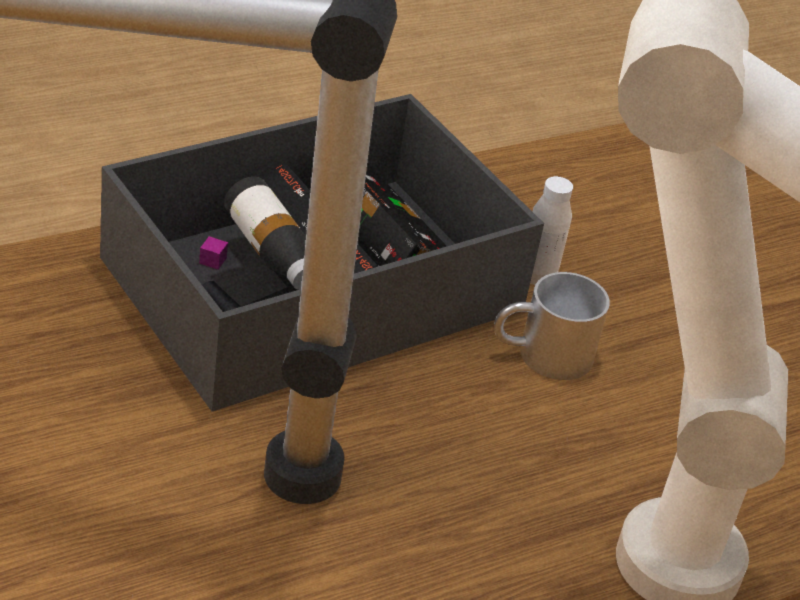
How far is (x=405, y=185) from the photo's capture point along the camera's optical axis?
1914 millimetres

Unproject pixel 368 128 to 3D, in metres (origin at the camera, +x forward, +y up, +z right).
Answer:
(1.284, 0.134, -0.025)

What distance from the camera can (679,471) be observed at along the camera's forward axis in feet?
4.691

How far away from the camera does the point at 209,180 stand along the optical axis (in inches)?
69.51

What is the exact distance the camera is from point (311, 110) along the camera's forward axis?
131.05 inches

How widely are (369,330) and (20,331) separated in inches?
13.84

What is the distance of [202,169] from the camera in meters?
1.750

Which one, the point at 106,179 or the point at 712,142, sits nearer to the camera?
the point at 712,142

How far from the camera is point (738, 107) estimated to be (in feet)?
3.821

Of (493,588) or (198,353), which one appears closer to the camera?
(493,588)

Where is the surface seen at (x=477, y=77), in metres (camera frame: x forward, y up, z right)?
(3.510, 0.476, 0.166)

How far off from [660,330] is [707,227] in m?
0.549

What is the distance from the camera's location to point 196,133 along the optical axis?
126.50 inches

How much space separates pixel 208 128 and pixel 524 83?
71.6 centimetres

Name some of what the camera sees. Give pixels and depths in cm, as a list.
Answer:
- mug (557, 335): 166.9 cm

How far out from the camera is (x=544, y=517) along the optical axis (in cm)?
155.1

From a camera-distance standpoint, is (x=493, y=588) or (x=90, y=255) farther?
(x=90, y=255)

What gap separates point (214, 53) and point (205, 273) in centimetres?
176.8
